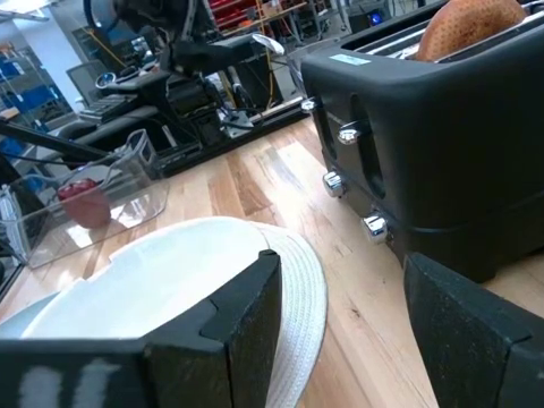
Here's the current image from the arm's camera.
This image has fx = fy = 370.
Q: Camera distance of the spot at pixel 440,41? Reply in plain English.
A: The distance from the camera to the spot at pixel 440,41 is 0.276m.
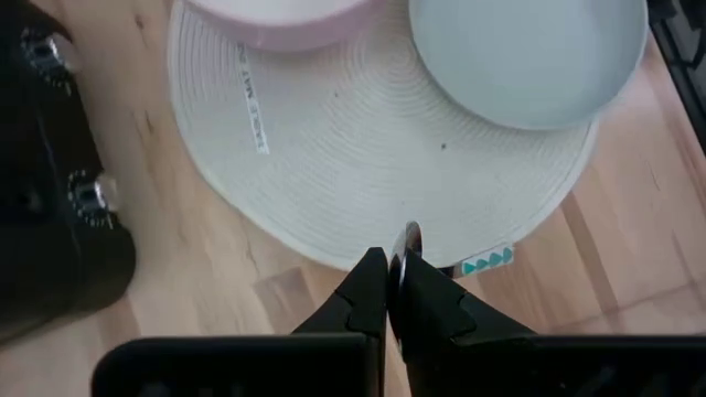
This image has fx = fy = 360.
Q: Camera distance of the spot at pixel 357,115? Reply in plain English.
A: The distance from the camera to the spot at pixel 357,115 is 0.298m.
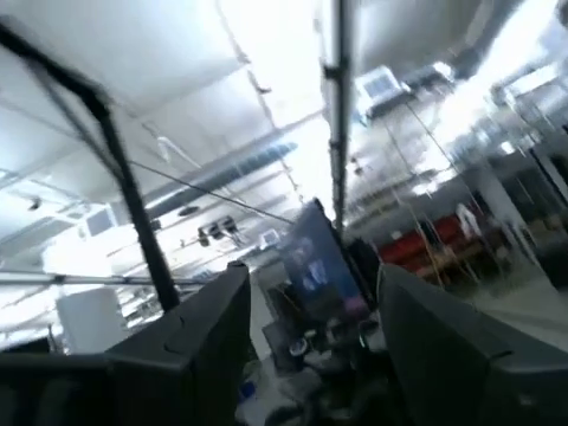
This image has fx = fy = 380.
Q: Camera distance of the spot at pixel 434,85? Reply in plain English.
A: The distance from the camera to the spot at pixel 434,85 is 3.446m.
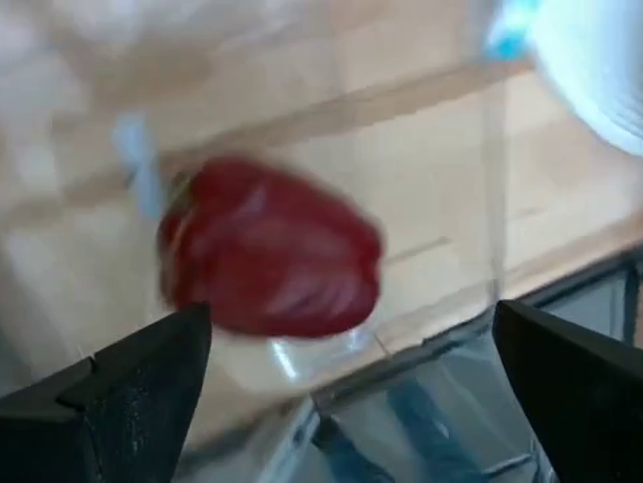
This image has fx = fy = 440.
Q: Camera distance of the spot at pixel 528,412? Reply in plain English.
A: The distance from the camera to the spot at pixel 528,412 is 0.093m.
